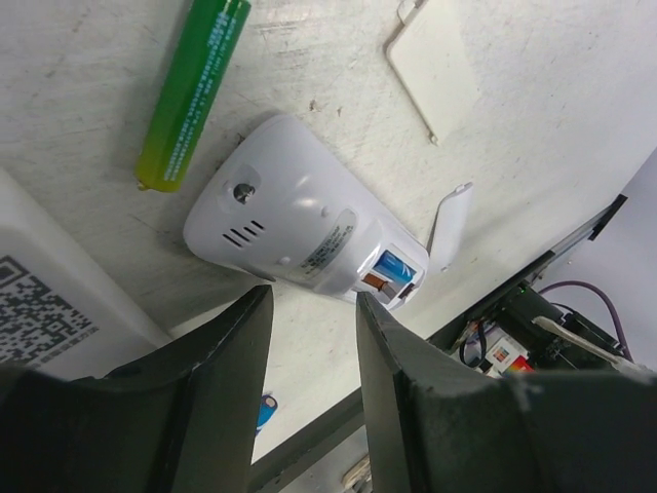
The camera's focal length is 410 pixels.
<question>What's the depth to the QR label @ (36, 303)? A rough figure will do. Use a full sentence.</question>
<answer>By my estimate, the QR label @ (36, 303) is 0.07 m from the camera.</answer>
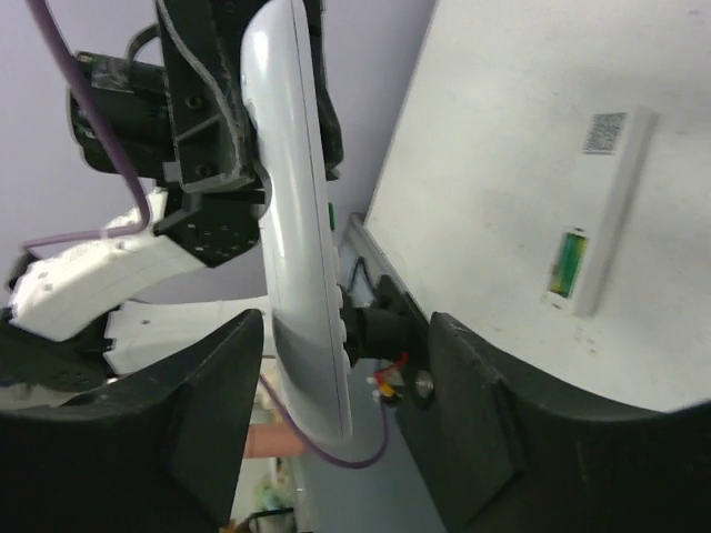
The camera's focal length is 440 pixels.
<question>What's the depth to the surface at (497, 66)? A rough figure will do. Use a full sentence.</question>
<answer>By my estimate, the surface at (497, 66) is 0.45 m from the camera.</answer>
